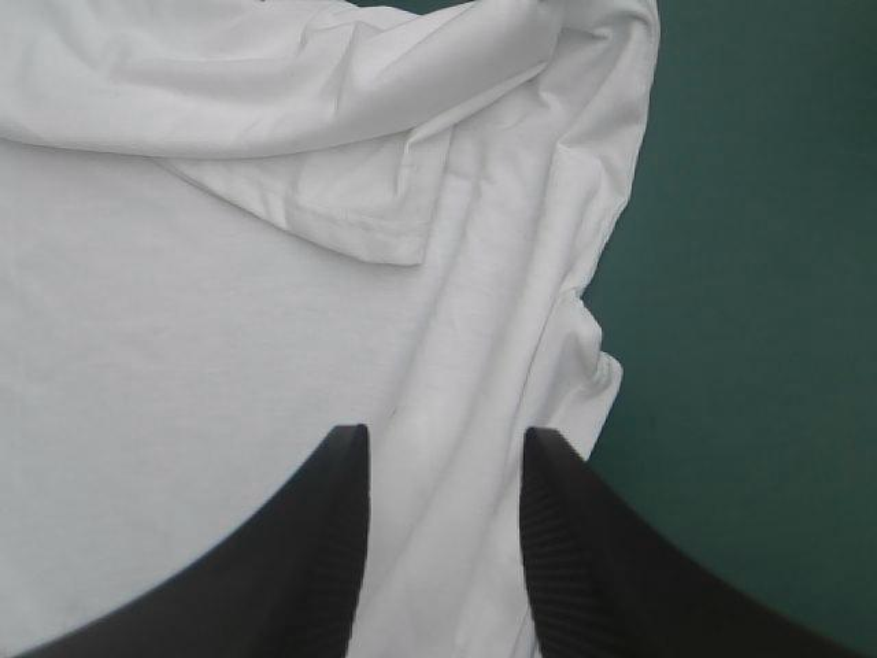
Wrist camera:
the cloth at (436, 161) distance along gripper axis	0.240 m
